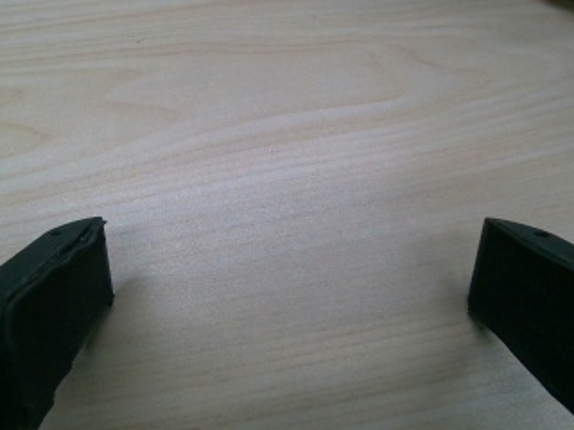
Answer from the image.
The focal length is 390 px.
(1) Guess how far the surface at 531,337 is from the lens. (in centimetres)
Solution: Roughly 7.8 centimetres
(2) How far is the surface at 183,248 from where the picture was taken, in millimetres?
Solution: Roughly 107 millimetres
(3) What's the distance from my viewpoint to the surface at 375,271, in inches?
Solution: Roughly 4.2 inches
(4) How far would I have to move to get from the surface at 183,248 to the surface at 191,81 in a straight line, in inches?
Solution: Roughly 2.4 inches
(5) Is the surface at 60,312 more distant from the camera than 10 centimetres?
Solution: No
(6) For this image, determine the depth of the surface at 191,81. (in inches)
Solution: Roughly 5.2 inches
